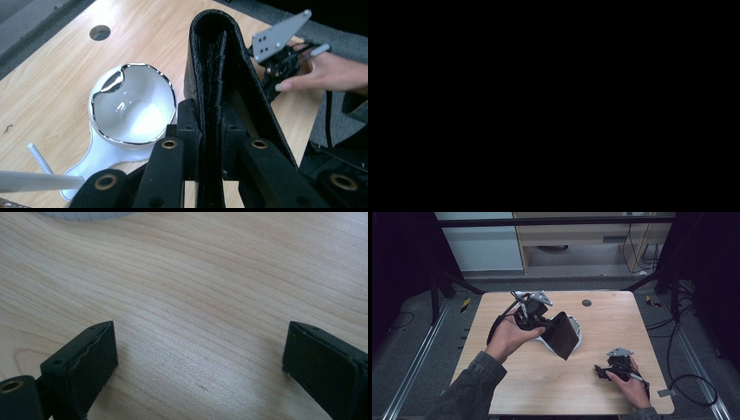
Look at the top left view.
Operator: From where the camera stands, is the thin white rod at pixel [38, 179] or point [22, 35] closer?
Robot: the thin white rod at pixel [38, 179]
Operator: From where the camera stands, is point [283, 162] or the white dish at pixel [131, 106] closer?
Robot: point [283, 162]
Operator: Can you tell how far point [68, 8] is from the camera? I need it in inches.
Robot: approximately 51.2 in
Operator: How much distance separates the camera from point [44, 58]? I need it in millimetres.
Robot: approximately 417 mm
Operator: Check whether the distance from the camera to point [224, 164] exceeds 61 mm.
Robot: yes
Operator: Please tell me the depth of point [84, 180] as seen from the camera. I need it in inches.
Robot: approximately 12.2 in
